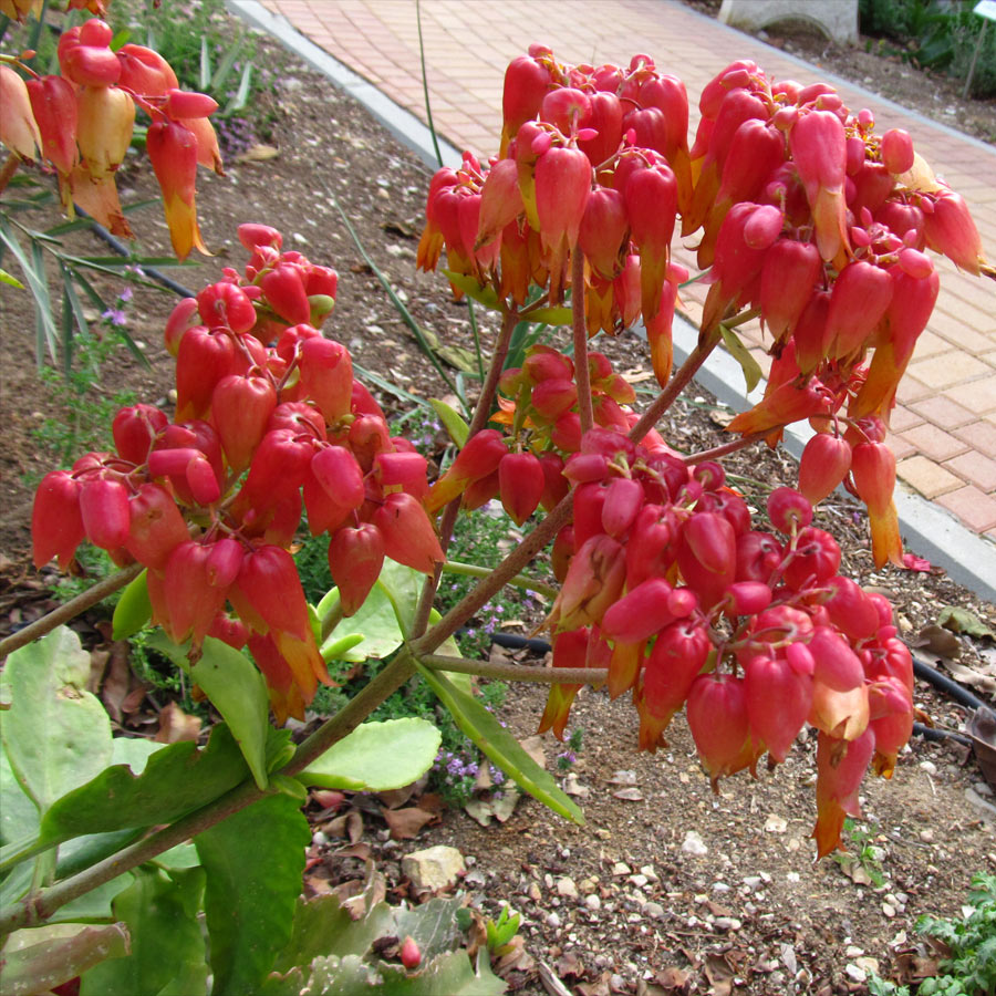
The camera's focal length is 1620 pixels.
lens-to-pink flower bud located at <105, 512> distance - 509 mm.
the flower stem located at <456, 502> estimated length - 143 mm.
the pink flower bud located at <105, 512> estimated length - 23 mm.
the flower cluster located at <248, 474> width - 124 mm.
the pink flower bud located at <105, 512> aperture needed - 15 mm.
